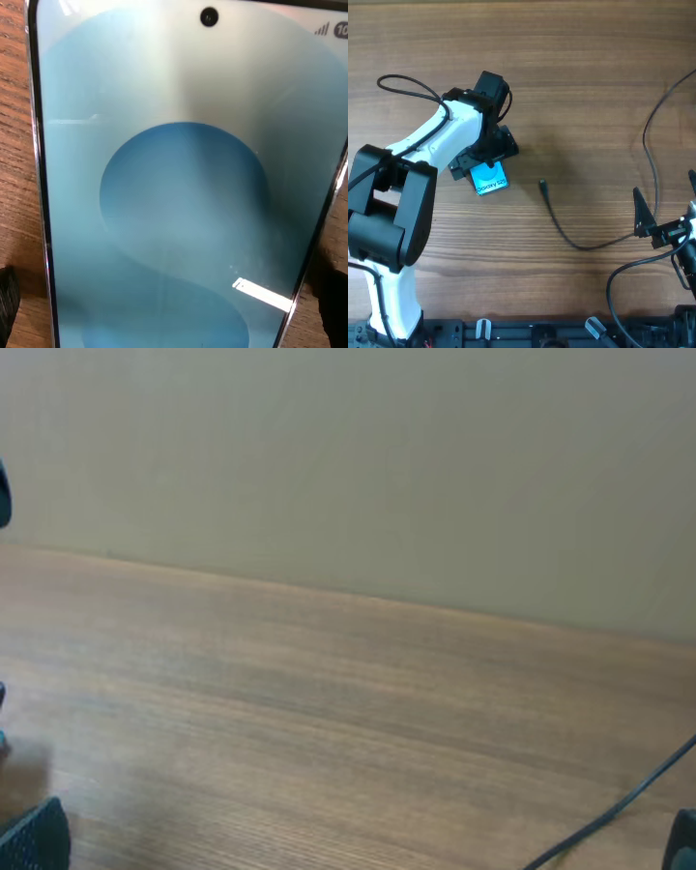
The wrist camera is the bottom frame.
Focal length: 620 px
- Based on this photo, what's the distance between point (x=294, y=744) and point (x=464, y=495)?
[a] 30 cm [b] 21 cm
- a
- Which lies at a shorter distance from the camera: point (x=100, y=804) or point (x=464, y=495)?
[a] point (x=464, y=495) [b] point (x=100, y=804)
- b
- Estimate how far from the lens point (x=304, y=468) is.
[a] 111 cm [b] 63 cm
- b
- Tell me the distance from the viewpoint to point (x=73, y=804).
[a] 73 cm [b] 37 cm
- b
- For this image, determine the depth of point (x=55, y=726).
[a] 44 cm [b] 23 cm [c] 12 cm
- a
